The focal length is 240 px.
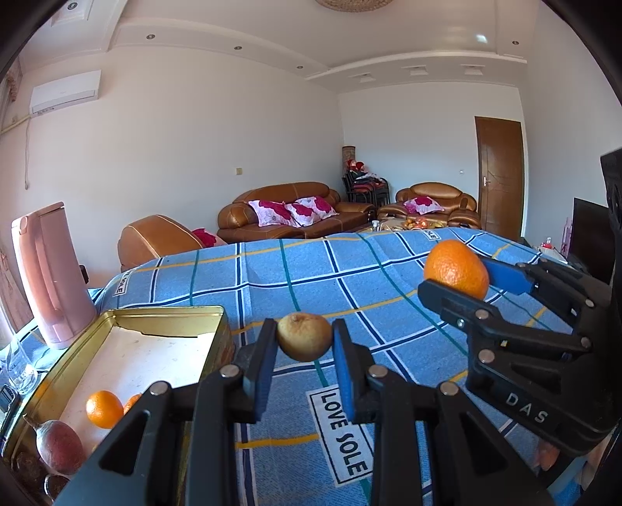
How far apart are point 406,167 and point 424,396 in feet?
14.49

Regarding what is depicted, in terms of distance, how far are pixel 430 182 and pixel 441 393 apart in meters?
4.11

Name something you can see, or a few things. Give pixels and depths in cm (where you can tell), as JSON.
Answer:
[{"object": "reddish fruit", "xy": [58, 446]}, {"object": "glass", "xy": [20, 370]}, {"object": "small yellow-brown fruit", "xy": [305, 337], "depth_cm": 10.4}, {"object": "blue cloth", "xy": [311, 280], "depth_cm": 36.7}, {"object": "pink kettle", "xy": [49, 273]}, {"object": "gold tin tray", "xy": [171, 315], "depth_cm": 25.5}]

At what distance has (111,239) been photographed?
5.684 ft

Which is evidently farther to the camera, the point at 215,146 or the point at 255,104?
the point at 255,104

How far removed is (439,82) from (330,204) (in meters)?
3.13

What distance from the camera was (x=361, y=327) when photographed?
27.8 cm

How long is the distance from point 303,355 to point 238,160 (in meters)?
3.02

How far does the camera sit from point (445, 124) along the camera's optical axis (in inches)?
118.01

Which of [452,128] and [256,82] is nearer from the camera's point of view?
[256,82]

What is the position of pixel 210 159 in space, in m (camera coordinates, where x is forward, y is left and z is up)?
(2.406, 1.079, 1.229)

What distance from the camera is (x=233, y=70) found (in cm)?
222.5

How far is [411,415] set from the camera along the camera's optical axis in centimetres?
5.5

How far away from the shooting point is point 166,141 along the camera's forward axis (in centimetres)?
194.2

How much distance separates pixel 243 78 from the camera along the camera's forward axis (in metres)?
2.37

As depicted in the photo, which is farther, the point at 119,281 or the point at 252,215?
the point at 252,215

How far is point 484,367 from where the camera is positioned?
6.2 centimetres

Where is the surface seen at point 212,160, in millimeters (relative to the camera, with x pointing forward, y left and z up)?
(2422, 1065, 1229)
